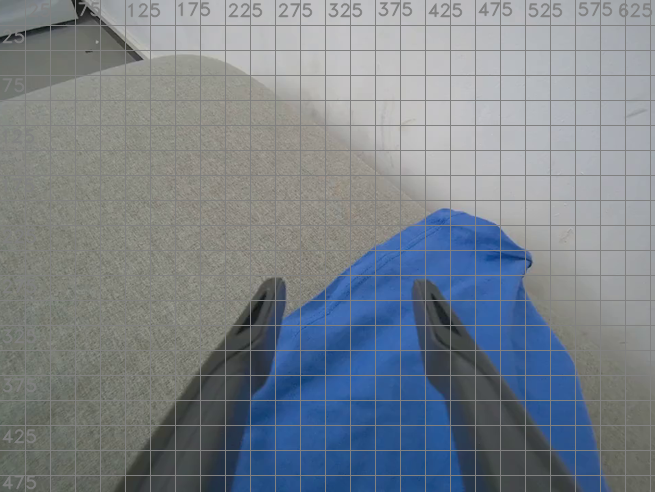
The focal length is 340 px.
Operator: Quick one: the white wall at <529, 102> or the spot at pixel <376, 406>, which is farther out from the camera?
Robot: the white wall at <529, 102>
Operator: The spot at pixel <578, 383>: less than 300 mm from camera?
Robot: yes
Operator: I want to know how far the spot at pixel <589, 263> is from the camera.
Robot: 323 mm
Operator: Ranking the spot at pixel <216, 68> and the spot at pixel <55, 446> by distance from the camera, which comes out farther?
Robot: the spot at pixel <216, 68>
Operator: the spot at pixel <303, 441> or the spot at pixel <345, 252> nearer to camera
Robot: the spot at pixel <303, 441>
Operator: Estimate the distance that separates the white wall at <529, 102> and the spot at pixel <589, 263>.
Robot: 171 mm
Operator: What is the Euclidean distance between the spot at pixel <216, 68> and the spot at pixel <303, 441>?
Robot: 471 mm
